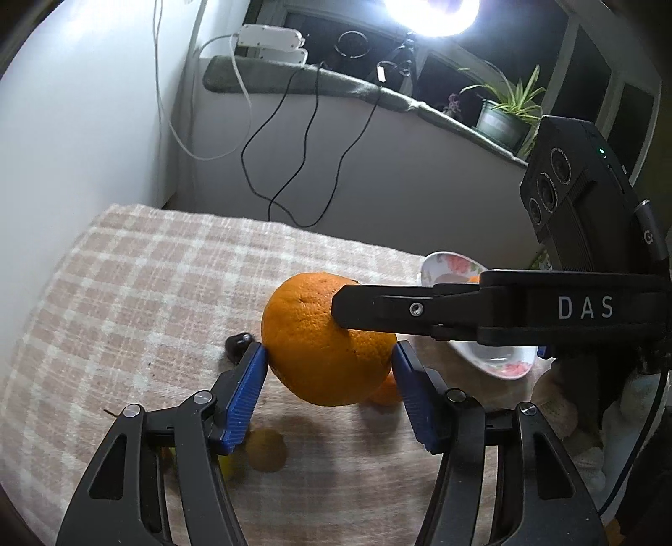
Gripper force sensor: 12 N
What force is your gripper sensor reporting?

My gripper force sensor is reporting 12 N.

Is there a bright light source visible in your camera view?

Yes, a bright white light is glowing at the top of the view.

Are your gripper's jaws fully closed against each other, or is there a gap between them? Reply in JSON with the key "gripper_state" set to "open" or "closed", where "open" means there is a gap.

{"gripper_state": "open"}

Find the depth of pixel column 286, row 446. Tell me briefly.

About 0.139 meters from the camera.

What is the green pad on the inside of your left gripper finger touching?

The pad on that finger is blue, not green, and it appears to be touching the orange.

